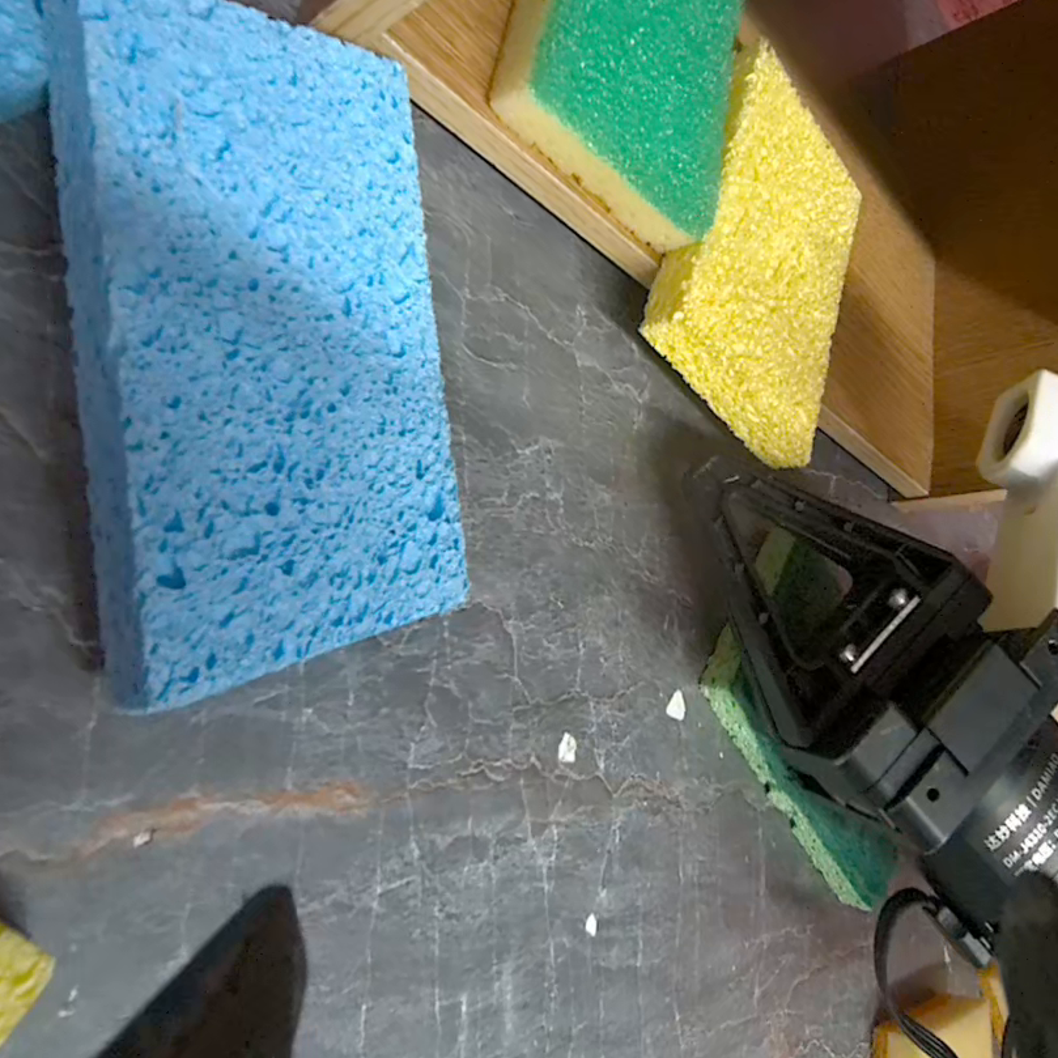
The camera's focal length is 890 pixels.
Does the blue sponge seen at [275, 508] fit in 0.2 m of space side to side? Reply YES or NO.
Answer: YES.
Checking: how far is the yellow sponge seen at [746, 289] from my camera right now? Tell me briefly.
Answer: Maybe 0.28 m.
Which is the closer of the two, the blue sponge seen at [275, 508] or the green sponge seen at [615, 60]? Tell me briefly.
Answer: Going with the blue sponge.
